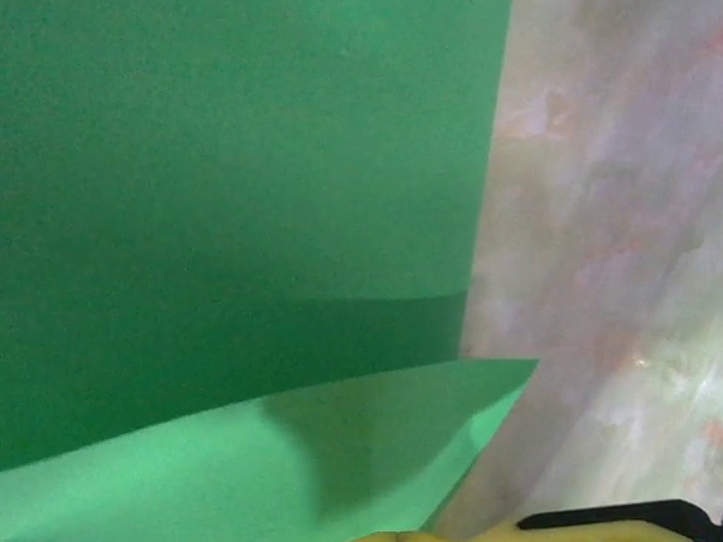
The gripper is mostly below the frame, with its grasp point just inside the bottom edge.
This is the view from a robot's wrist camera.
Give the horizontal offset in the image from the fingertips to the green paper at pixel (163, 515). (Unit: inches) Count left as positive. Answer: +1.2
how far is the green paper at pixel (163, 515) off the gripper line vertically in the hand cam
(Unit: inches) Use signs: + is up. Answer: +0.5
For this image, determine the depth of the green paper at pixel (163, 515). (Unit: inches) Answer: 3.1
